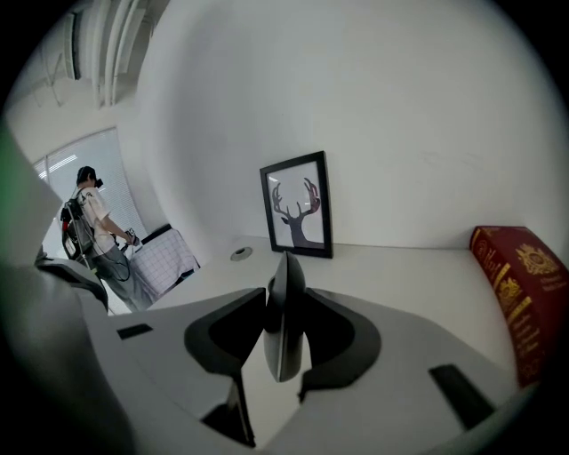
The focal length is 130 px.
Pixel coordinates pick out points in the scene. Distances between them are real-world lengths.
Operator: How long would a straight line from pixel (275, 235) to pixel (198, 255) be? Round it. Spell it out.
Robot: one hundred seven centimetres
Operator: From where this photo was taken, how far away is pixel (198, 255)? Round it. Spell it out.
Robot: one hundred six centimetres
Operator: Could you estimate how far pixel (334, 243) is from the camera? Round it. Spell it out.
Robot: twenty-nine centimetres
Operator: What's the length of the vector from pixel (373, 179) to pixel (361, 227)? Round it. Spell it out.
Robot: nine centimetres
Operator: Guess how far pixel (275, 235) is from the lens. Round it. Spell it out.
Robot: thirty-two centimetres
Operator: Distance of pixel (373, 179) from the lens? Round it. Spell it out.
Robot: twenty centimetres
